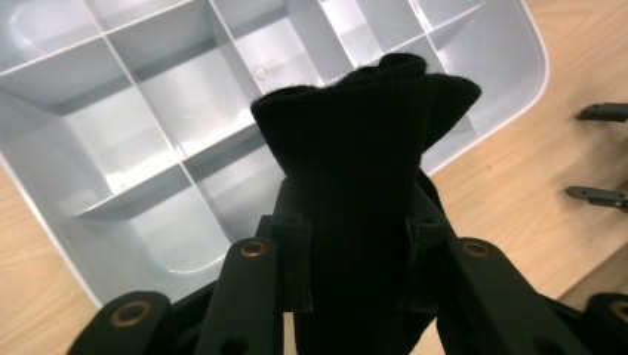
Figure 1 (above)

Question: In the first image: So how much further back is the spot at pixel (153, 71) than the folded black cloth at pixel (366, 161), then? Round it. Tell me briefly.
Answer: 16 cm.

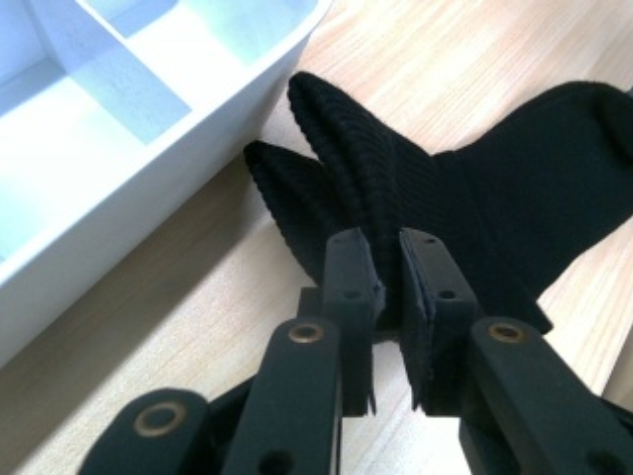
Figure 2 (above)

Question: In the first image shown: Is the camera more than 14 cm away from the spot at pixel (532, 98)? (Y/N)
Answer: Y

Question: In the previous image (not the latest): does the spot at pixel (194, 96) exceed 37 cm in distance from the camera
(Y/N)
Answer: N

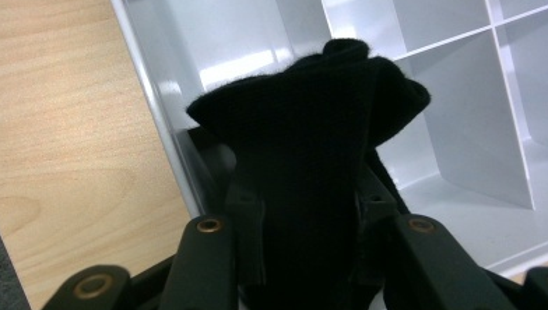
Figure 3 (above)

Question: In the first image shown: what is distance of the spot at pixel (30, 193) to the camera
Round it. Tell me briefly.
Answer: Maybe 14 cm.

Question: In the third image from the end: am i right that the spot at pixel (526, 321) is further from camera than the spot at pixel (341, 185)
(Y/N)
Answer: N

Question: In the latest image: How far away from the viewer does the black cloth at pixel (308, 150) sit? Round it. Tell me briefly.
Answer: Estimated at 7 cm.

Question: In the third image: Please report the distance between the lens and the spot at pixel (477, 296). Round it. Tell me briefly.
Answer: It's about 5 cm away.

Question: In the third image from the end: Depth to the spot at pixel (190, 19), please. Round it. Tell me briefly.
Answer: Its depth is about 20 cm.

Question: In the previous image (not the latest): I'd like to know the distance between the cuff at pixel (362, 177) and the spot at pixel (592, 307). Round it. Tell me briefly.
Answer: Estimated: 18 cm.

